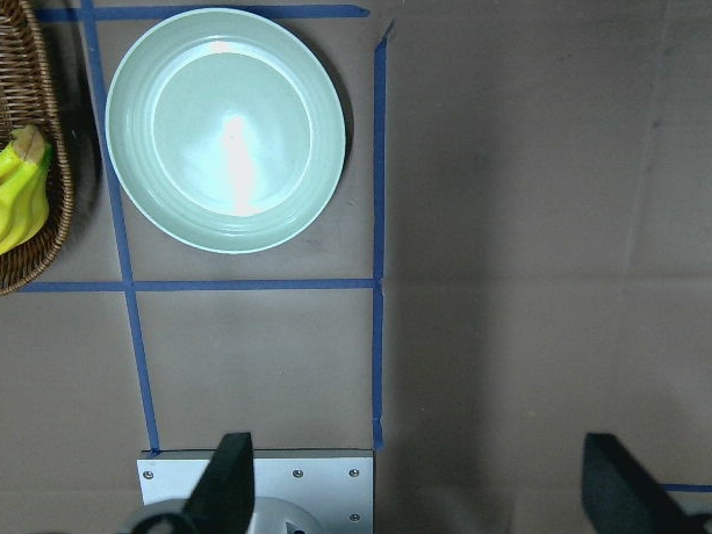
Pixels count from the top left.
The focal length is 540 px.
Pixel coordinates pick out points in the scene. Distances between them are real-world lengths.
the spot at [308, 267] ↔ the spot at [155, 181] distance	15.6 centimetres
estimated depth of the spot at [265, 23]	43.0 centimetres
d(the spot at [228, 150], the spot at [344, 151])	10.3 centimetres
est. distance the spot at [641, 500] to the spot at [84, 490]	62.5 centimetres
